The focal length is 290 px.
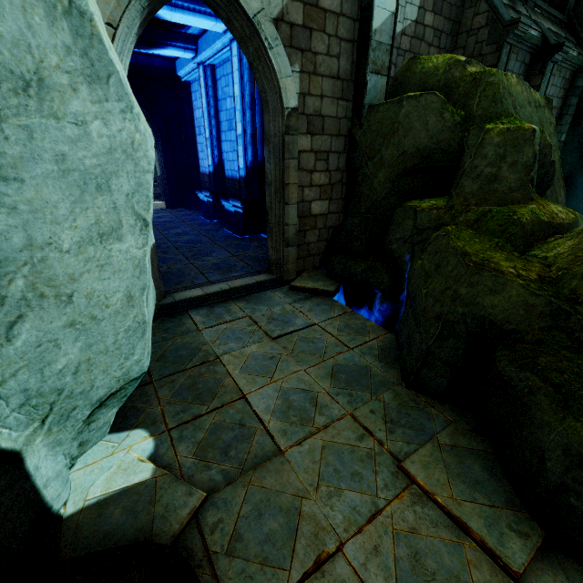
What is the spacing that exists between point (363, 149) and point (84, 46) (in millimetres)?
5286

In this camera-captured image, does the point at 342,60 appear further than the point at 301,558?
Yes

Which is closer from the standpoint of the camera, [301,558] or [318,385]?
[301,558]

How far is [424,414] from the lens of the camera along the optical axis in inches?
136

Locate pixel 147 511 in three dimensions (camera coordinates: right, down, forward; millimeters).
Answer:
(-1220, 1859, 2463)

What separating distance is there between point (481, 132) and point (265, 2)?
400 centimetres

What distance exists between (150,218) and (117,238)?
0.33 m

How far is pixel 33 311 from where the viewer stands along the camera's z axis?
2.01 m

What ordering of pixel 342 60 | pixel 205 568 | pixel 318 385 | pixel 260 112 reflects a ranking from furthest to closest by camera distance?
pixel 260 112
pixel 342 60
pixel 318 385
pixel 205 568

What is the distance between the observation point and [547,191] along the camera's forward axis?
5.67m

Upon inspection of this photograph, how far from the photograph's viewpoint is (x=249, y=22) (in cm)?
464

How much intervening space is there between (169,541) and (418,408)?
2.84m

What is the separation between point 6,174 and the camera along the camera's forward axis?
175cm

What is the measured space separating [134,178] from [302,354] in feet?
10.6

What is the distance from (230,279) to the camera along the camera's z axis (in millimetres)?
6746

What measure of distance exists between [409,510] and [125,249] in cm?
330

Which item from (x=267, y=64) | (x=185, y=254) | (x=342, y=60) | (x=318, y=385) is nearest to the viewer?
(x=318, y=385)

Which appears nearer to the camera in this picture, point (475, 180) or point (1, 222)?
point (1, 222)

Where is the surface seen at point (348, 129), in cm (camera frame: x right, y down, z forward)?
(126, -357, 644)

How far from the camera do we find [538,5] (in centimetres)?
997

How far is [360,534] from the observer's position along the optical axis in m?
2.38

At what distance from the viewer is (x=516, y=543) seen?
2.26 meters

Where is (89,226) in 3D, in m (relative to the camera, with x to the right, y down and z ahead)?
(-1.49, -0.48, 2.15)
